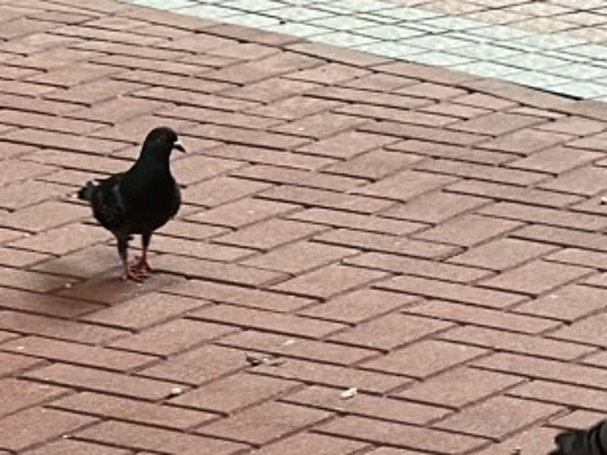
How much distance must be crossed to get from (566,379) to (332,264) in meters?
0.92

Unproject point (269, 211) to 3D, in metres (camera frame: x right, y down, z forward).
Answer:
(-0.10, -0.04, 7.39)

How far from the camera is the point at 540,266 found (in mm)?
7042

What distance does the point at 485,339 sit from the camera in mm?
6518

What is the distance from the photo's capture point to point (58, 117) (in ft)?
26.5

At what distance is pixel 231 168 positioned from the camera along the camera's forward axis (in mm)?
7755

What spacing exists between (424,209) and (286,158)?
582 millimetres

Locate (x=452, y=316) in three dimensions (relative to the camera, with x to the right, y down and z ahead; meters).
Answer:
(0.37, 0.22, 6.67)

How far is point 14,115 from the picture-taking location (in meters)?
8.10

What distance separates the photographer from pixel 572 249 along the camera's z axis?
719 centimetres

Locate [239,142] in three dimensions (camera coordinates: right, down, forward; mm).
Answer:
(-191, -252, 7979)

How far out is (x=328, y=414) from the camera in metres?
6.04

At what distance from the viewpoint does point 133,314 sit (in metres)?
6.60

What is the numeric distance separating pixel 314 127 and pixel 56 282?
63.4 inches

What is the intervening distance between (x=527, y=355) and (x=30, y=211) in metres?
1.57

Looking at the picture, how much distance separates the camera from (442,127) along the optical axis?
822cm

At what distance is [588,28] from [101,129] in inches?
84.9
